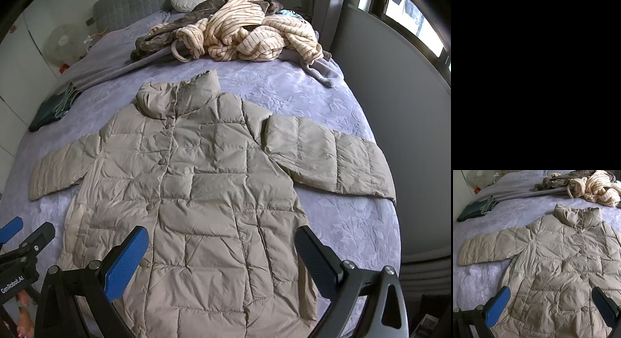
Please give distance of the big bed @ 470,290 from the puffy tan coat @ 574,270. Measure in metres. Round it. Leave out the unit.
0.25
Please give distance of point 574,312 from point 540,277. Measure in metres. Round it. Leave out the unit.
0.10
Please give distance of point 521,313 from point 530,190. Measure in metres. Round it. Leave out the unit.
0.46
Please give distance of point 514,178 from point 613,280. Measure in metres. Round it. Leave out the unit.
0.65
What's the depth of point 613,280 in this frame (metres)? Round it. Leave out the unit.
0.21
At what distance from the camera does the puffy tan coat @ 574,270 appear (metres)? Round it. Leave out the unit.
0.23
